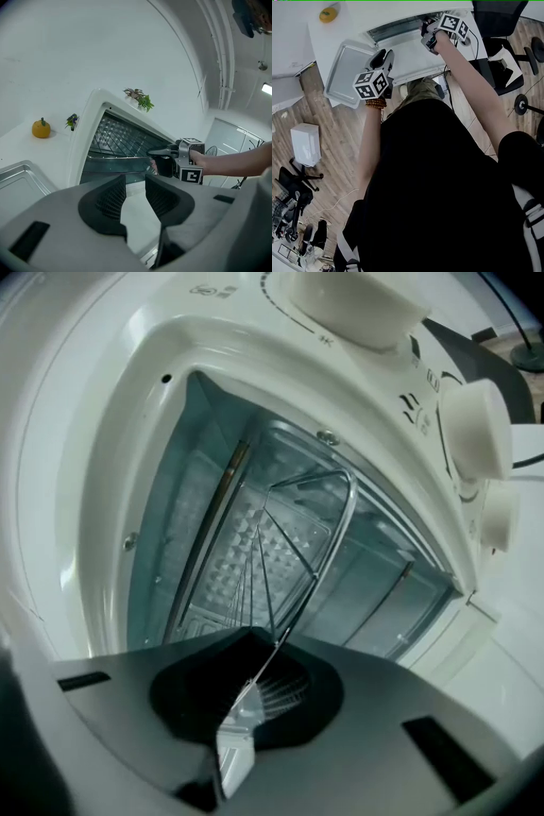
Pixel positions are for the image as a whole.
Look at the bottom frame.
Of the two, the spot at pixel (x=259, y=485) and the spot at pixel (x=278, y=586), which one is farther back? -> The spot at pixel (x=278, y=586)
Does the spot at pixel (x=153, y=453) lie farther from the camera than the spot at pixel (x=243, y=597)? Write 1 for yes and 0 for no. -> 0
What's the straight distance from the spot at pixel (x=232, y=603) over to the spot at pixel (x=305, y=575)? -> 17 centimetres
please estimate depth for the spot at pixel (x=236, y=603) -> 34 centimetres
